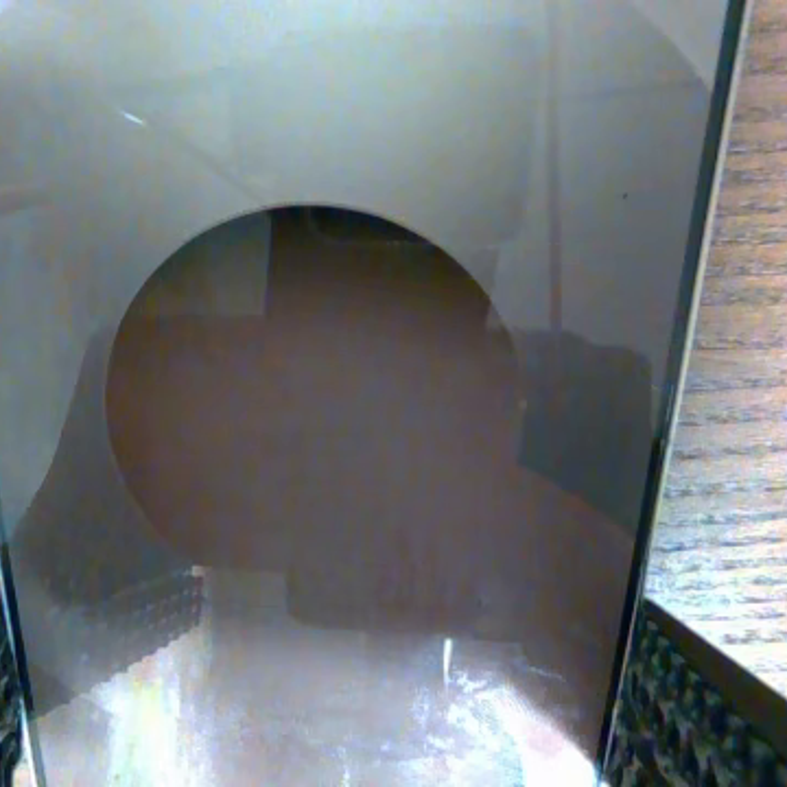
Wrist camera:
alignment move for the phone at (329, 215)? Report lengths in mm. right: 2 mm and up: 57 mm
Say the depth of the phone. Report lengths in mm. 73 mm
